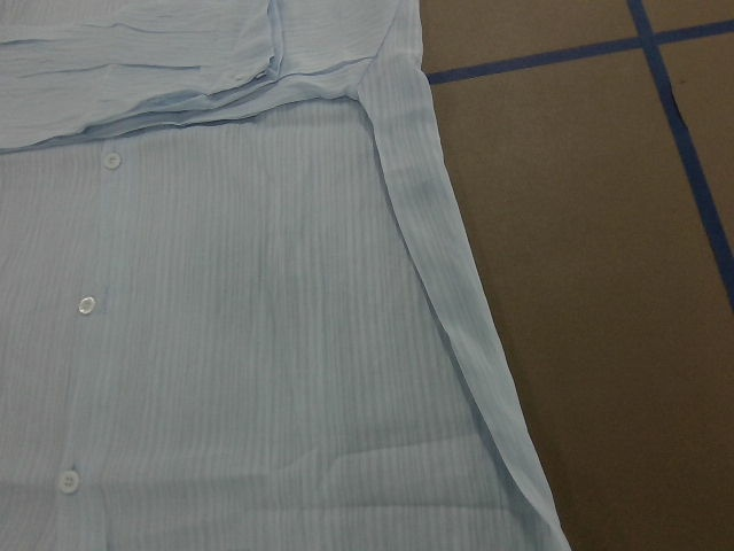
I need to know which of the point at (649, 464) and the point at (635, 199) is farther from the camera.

The point at (635, 199).

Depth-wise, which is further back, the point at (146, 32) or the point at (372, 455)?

The point at (146, 32).

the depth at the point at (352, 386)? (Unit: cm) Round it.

~31 cm.

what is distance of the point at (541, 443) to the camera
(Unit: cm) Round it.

~28 cm.

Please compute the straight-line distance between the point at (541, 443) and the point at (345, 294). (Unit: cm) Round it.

~14 cm.

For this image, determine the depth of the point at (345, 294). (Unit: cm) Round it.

~33 cm.

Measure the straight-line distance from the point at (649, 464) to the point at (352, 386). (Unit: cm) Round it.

~16 cm.

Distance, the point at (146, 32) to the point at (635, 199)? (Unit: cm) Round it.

~39 cm.

